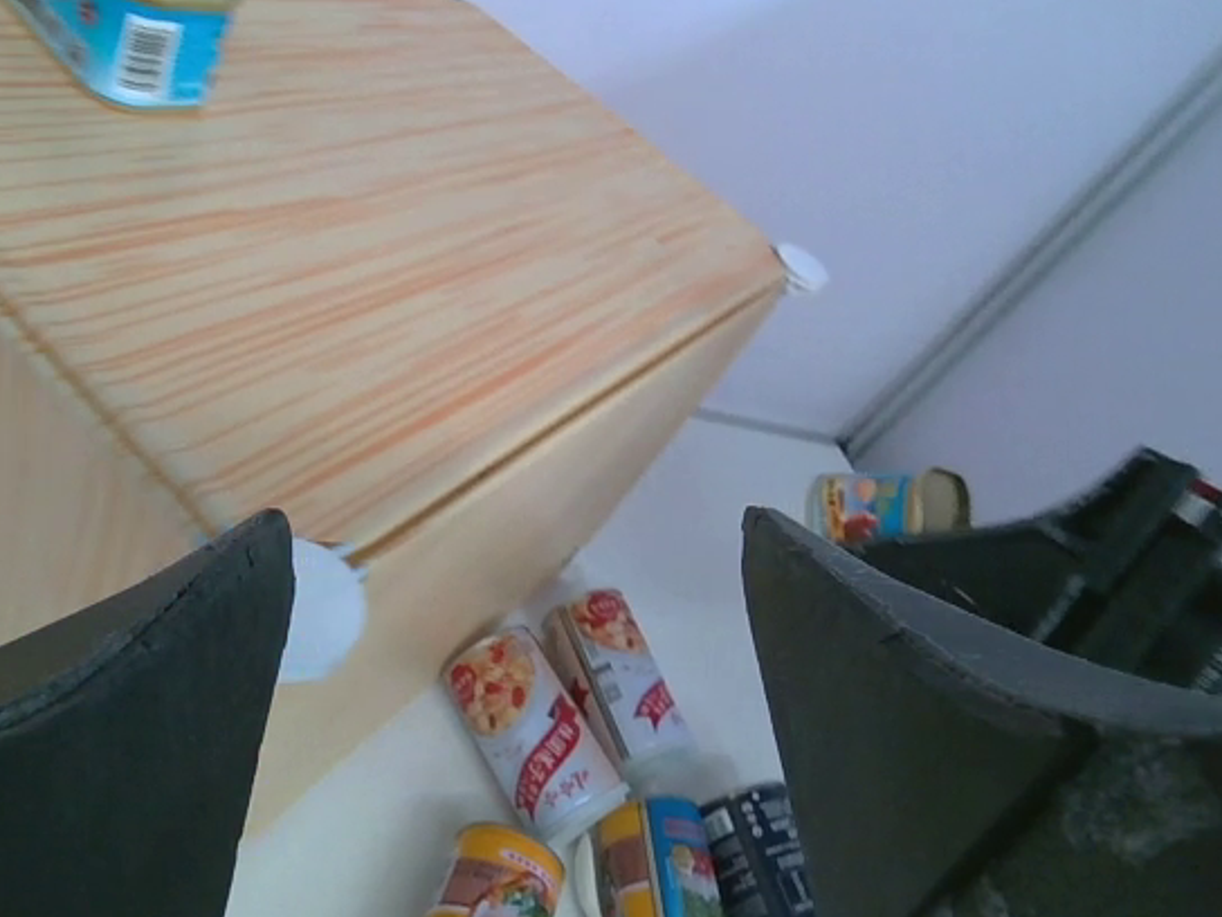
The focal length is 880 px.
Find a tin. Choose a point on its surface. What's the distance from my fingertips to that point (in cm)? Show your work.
Where the fingertips would meet: pixel (514, 535), depth ≈ 14.9 cm
Tin: pixel (537, 745), depth ≈ 51.4 cm
Forward = object depth - fingertip depth = 51.4 - 14.9 = 36.5 cm
Right of the fingertips ≈ 0.8 cm
Down from the fingertips ≈ 16.9 cm
Distance = √(forward² + right² + down²) = √(36.5² + 0.8² + 16.9²) = 40.2 cm
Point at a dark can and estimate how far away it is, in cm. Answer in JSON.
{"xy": [758, 857], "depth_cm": 52.2}
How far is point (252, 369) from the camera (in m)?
0.262
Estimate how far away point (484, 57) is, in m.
0.518
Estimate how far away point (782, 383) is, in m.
0.988
